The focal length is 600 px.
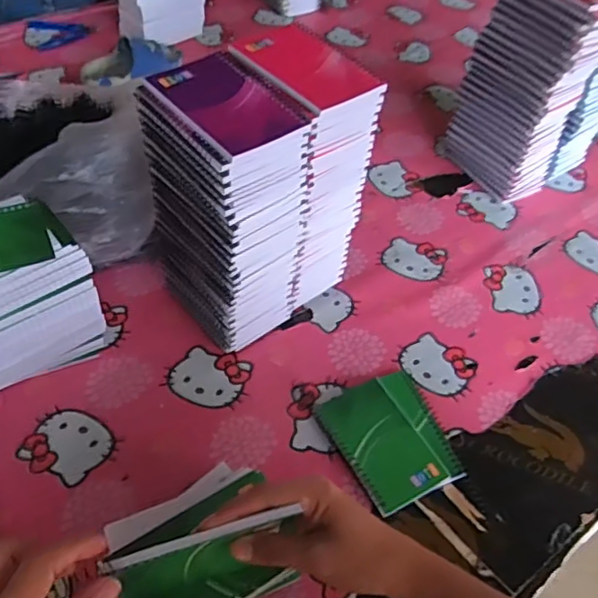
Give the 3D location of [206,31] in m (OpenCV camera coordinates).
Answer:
(-0.186, -0.536, 1.198)

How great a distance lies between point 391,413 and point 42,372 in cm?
38.6

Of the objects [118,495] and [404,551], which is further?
[118,495]

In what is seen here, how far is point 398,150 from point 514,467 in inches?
22.15

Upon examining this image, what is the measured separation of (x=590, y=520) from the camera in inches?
23.60

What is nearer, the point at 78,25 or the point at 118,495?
the point at 118,495

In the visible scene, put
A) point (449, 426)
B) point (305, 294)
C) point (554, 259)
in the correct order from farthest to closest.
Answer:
point (554, 259)
point (305, 294)
point (449, 426)

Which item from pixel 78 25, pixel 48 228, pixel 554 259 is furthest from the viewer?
pixel 78 25

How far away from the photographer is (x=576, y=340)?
748 millimetres

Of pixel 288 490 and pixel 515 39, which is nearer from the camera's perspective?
pixel 288 490

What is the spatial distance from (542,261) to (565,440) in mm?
275

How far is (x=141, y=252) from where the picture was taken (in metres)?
0.742

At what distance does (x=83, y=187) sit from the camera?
649 millimetres

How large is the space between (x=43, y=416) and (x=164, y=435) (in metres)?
0.132

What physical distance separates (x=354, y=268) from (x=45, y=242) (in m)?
0.388

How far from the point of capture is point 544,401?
0.679 metres

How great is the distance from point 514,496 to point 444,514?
76mm

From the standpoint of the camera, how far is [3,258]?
0.535 metres

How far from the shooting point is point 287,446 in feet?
2.030

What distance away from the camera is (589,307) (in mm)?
783

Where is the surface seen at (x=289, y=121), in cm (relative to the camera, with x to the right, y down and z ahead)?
(-0.8, -14.8, 49.8)

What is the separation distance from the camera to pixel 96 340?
0.677 meters

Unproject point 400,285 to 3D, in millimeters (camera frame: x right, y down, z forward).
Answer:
(132, -18, 779)
